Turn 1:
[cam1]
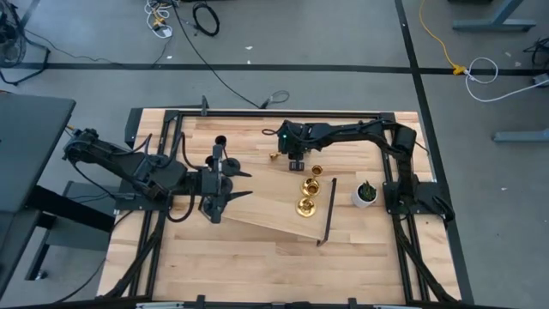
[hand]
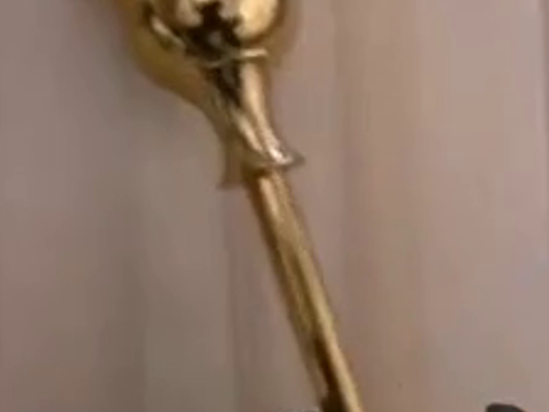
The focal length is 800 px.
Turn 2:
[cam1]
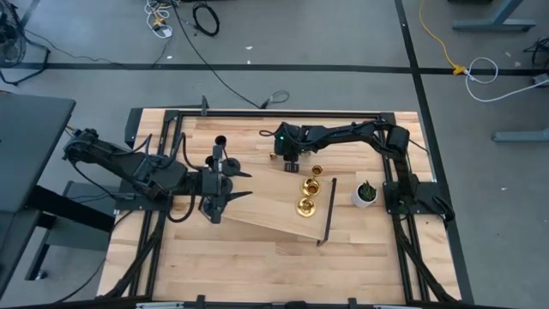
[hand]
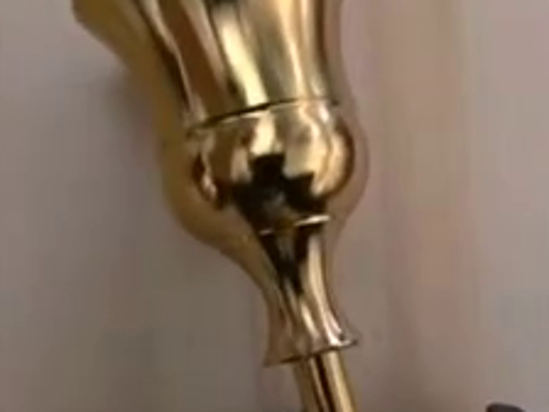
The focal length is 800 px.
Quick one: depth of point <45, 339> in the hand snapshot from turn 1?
11.7cm
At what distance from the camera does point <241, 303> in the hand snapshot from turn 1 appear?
12.4cm
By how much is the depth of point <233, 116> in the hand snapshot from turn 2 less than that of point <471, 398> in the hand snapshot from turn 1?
4.9cm
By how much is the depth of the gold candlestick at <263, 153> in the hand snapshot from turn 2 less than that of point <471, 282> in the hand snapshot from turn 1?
5.2cm
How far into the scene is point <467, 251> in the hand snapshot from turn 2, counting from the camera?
11.3cm
